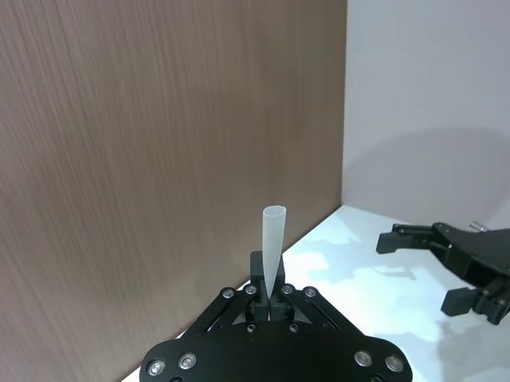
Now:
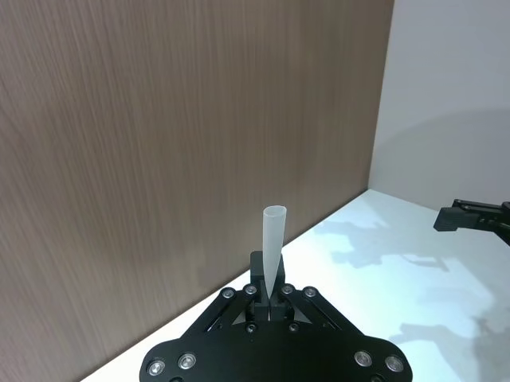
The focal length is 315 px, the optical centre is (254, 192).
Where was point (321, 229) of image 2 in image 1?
[298, 248]
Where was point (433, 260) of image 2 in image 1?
[401, 270]
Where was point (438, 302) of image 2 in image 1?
[406, 309]
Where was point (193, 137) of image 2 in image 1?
[166, 179]
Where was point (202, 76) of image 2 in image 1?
[170, 125]
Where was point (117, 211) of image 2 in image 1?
[100, 254]
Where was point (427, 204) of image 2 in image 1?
[395, 216]
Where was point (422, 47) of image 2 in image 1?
[375, 75]
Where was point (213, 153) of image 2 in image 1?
[187, 191]
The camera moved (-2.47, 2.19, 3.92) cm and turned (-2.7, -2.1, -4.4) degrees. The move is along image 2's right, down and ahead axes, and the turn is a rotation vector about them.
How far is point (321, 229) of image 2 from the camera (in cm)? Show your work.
In image 1: (298, 248)
Lens distortion: small
Corrected for the turn = (298, 248) rotated by (2.7, 2.1, 4.4) degrees = (306, 237)
Shift in x = 306 − 321 = -15 px
Pixels from centre = 306 − 254 = 52 px
Depth = (focal length × move right − pixels from centre × move ahead) / shift = (315 × (-2.47) − 52 × 3.92) / (-15) = (-778.05 − 203.84) / (-15) = -981.89 / (-15) = 65.5 cm
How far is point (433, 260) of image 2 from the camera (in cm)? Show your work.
In image 1: (401, 270)
Lens distortion: small
Corrected for the turn = (401, 270) rotated by (2.7, 2.1, 4.4) degrees = (408, 267)
Shift in x = 408 − 433 = -25 px
Pixels from centre = 408 − 254 = 154 px
Depth = (focal length × move right − pixels from centre × move ahead) / shift = (315 × (-2.47) − 154 × 3.92) / (-25) = (-778.05 − 603.68) / (-25) = -1381.73 / (-25) = 55.3 cm
